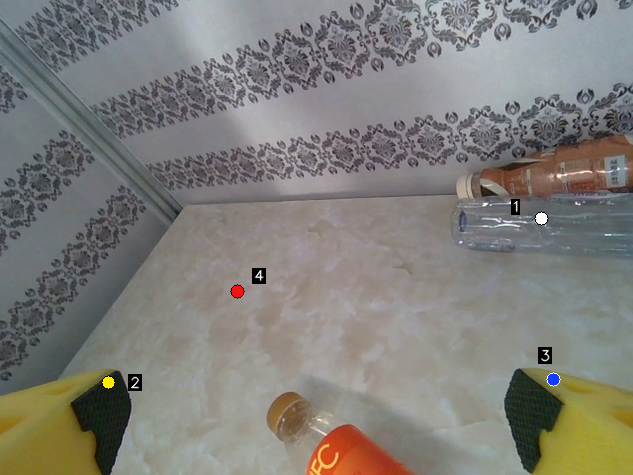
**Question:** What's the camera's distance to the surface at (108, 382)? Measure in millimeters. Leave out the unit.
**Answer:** 85

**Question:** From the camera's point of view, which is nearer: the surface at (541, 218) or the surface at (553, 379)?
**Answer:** surface at (553, 379)

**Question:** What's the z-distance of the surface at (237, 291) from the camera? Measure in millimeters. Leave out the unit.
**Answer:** 546

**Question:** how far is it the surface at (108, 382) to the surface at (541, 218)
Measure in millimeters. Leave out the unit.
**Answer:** 384

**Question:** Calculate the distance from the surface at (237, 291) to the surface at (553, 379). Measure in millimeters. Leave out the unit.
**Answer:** 492

